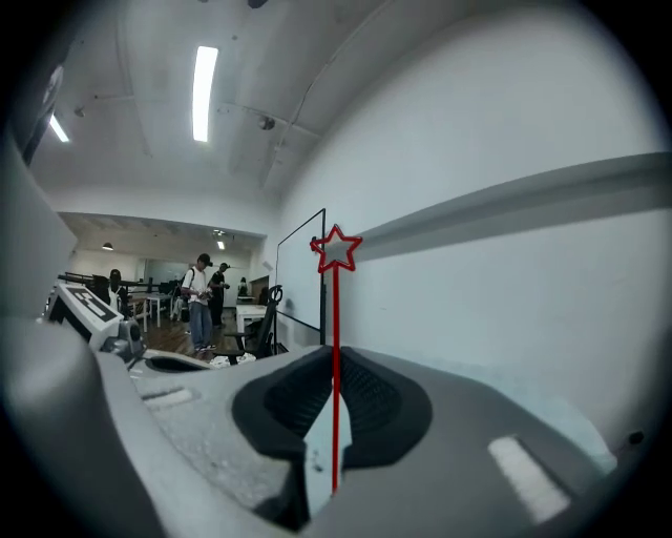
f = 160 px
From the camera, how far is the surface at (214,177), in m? The surface at (214,177) sits about 2.45 metres away.
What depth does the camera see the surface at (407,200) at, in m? Estimated at 0.76 metres.
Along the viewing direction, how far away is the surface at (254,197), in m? 2.89 metres or so.
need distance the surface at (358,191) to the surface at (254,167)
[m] Somewhere around 2.67 metres.
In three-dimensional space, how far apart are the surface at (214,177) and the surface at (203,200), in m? approx 0.57 metres
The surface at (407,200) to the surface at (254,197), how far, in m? approx 3.17 metres
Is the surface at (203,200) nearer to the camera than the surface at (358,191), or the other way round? The surface at (358,191) is closest.
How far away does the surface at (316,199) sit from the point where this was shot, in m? Roughly 1.68 metres from the viewpoint.
